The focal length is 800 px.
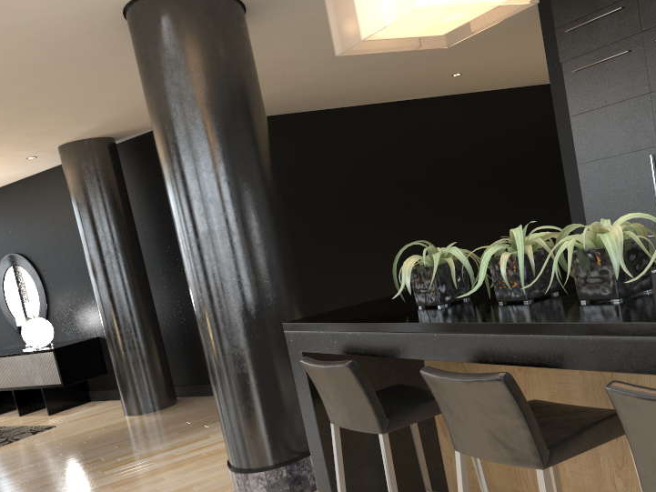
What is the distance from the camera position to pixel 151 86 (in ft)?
14.2

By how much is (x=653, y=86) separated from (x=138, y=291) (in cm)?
508

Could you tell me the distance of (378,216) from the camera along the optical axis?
30.6 ft

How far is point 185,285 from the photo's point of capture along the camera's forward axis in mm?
8277

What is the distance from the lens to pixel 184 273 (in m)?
8.26

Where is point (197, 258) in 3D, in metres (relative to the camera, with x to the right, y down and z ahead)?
(-0.69, 0.07, 4.30)

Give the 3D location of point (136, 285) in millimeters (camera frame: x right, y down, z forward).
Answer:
(-1905, 395, 8057)

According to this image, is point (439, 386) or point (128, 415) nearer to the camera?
point (439, 386)

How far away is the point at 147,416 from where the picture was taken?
7854 mm

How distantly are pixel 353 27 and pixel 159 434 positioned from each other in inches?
188

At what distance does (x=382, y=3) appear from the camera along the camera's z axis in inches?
113

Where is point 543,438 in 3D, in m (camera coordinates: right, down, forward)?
(0.57, 0.50, 2.05)

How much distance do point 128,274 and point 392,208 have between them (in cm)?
314

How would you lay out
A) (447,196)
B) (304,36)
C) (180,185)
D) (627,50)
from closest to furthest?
(180,185)
(627,50)
(304,36)
(447,196)

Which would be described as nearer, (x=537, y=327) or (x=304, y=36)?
(x=537, y=327)

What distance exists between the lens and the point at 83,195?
26.2ft

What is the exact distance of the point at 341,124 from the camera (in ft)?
30.2

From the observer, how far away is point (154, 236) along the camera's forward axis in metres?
8.46

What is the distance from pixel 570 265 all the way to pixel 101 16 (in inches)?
127

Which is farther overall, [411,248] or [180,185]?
[411,248]

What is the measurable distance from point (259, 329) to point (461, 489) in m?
2.13

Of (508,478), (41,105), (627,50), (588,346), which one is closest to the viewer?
(588,346)

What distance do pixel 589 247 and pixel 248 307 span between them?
94.8 inches
